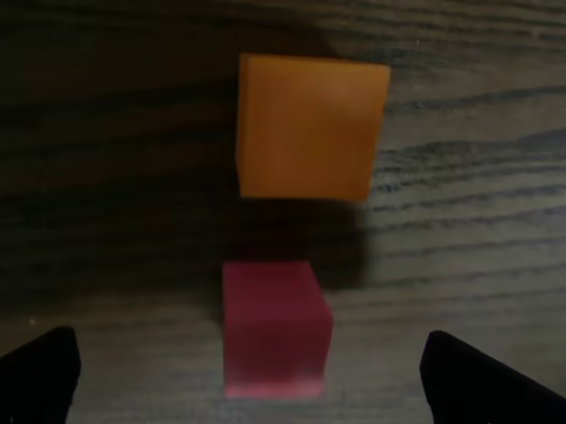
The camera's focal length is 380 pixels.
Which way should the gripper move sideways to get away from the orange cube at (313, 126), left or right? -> left
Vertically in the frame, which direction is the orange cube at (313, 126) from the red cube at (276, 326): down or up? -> up
